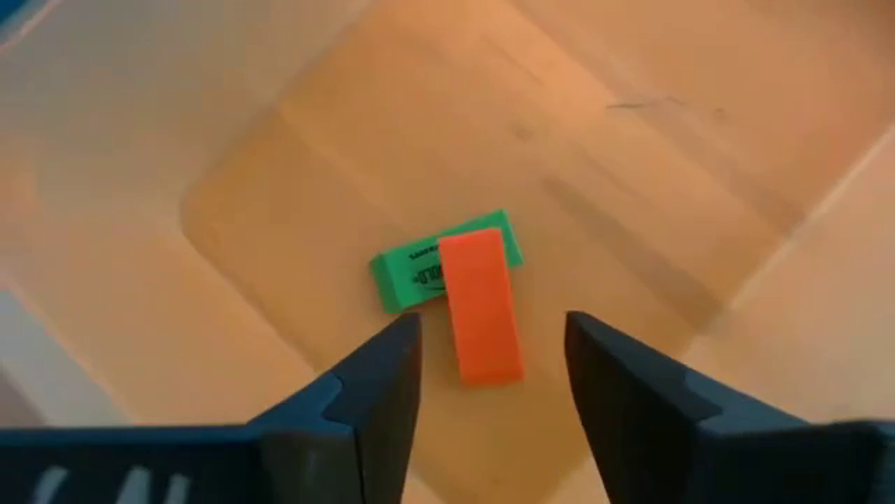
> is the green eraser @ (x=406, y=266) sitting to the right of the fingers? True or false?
False
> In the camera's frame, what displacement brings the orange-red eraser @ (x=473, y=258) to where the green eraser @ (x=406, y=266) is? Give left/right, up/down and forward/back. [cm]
Left 2.2 centimeters, down 0.3 centimeters, forward 0.6 centimeters
